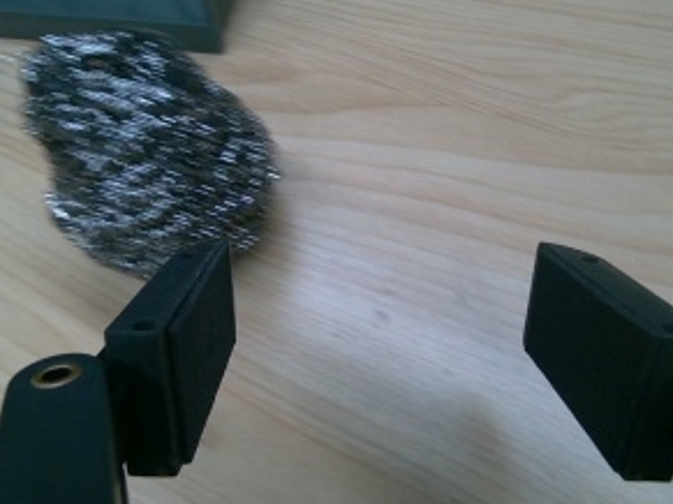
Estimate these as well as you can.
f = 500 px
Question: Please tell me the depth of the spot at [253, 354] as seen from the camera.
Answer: Roughly 5.4in.

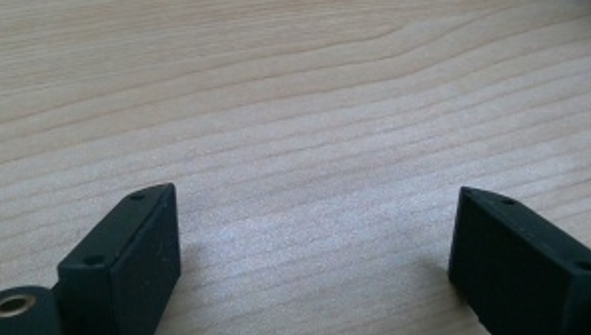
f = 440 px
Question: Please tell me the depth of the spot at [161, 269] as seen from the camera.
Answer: Roughly 3.2in.

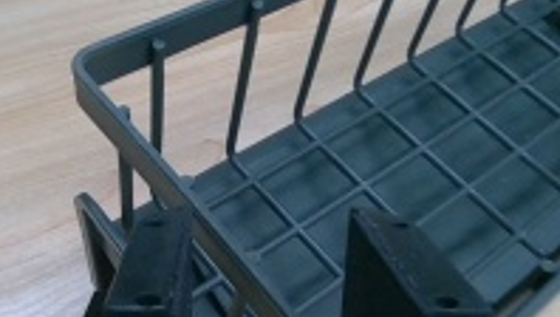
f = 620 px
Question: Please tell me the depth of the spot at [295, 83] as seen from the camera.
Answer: Roughly 11.1in.

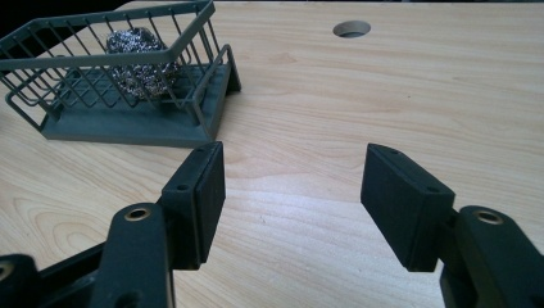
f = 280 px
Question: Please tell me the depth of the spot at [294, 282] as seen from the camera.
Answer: Roughly 7.1in.

